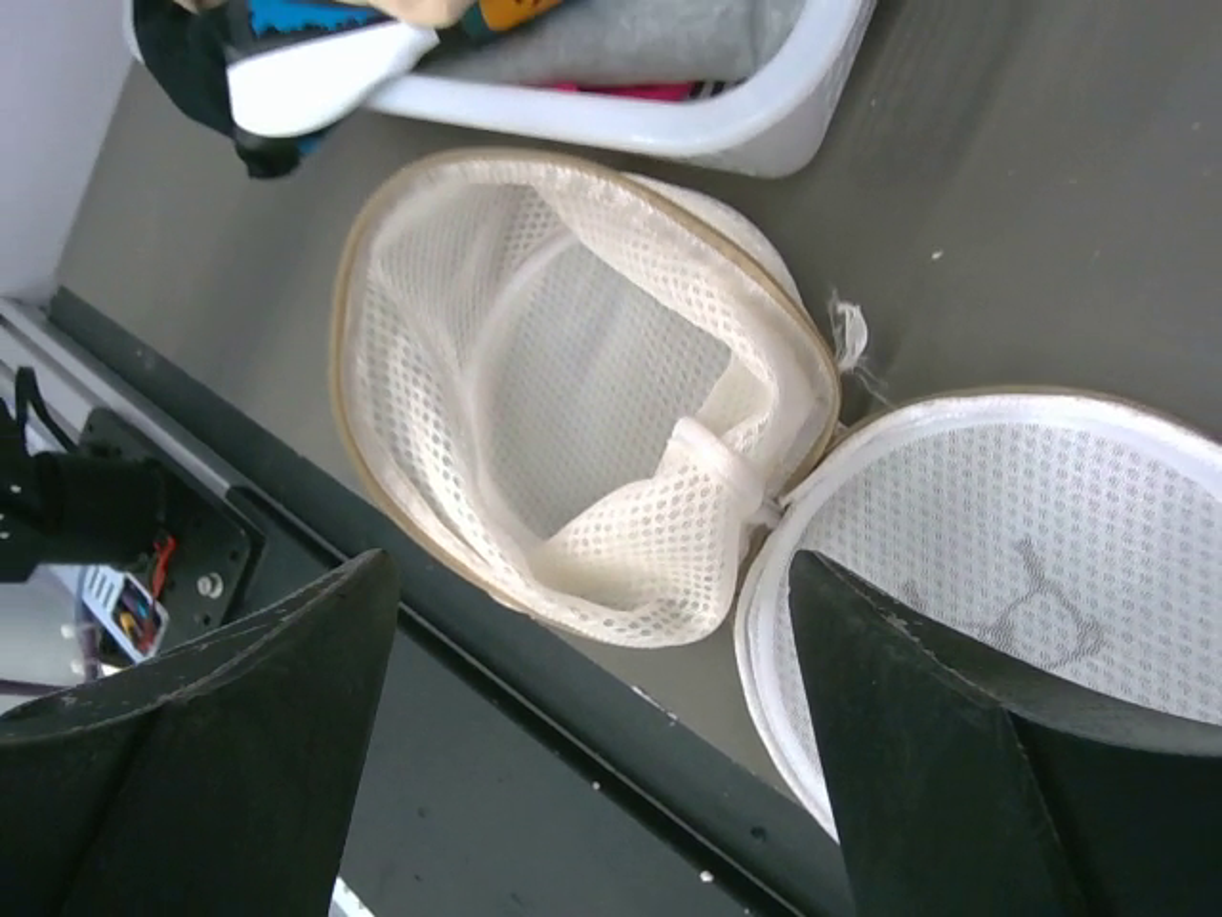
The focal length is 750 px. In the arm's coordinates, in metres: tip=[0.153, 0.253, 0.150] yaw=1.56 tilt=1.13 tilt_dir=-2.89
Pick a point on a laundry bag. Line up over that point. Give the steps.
Laundry bag: at (573, 409)
Going straight down, the gripper lands at: (768, 585)
Gap right in the picture: about -0.071 m
Gap up in the picture: about 0.066 m
Picture right, in the arm's axes = (cos(yaw), sin(yaw)) = (cos(1.56), sin(1.56)) = (0.011, 1.000)
Picture up, in the arm's axes = (-sin(yaw), cos(yaw)) = (-1.000, 0.011)
Move = gap right * picture right + gap up * picture up = -0.071 * (0.011, 1.000) + 0.066 * (-1.000, 0.011) = (-0.067, -0.070) m
Target = tip + move = (0.153, 0.253) + (-0.067, -0.070) = (0.086, 0.183) m
Length of the move = sqrt((-0.067)^2 + (-0.070)^2) = 0.097 m
Lined up before moving (within 0.02 m)? 0.097 >= 0.02, so no
